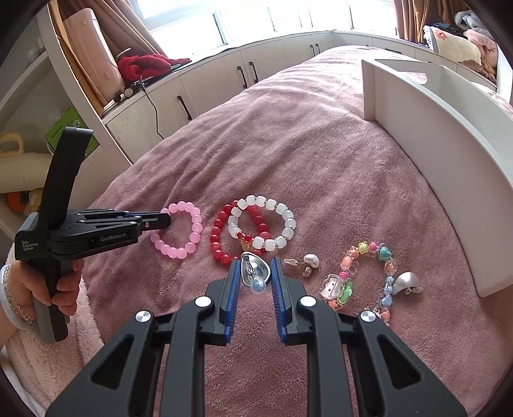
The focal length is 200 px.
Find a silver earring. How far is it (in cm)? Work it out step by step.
Position in the image: (254, 273)
Edge pixels: (255, 254), (255, 293)
Size in the image = 293 - 254 = 39 px
Physical size ≈ 2.5 cm
Distance from the camera = focal length × physical size / size in the image = 200 × 2.5 / 39 = 12.8 cm
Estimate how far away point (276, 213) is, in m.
0.190
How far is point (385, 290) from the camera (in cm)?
11.8
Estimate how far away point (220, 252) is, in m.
0.178
